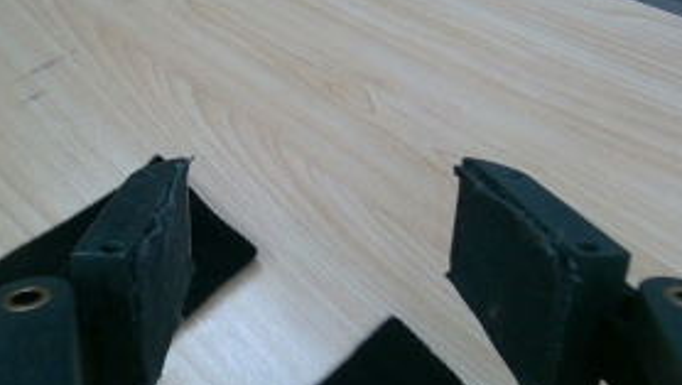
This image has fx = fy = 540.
**From this vantage point, how far off is the spot at 131,3? Tell me briefly.**
Around 12.9 inches.

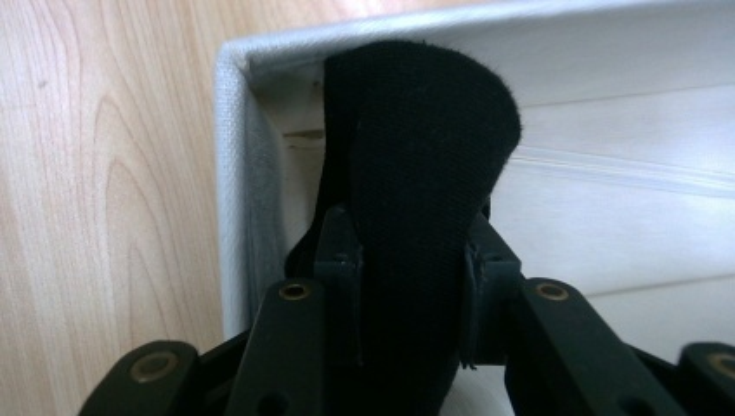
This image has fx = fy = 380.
**From this vantage point, how far off is the spot at 515,207? Tell me briefly.**
Around 7.3 inches.

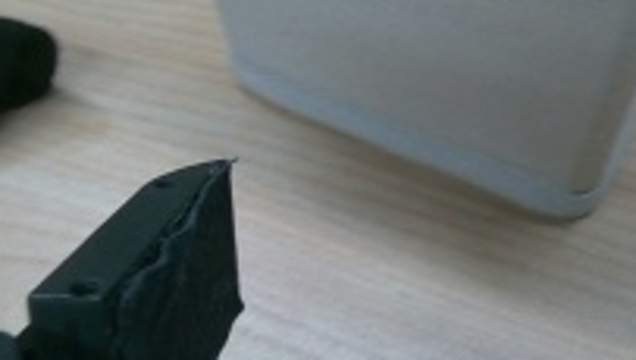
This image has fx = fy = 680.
**From this vantage point, how far off is the spot at 318,220? Tell me briefly.**
Around 6.3 inches.

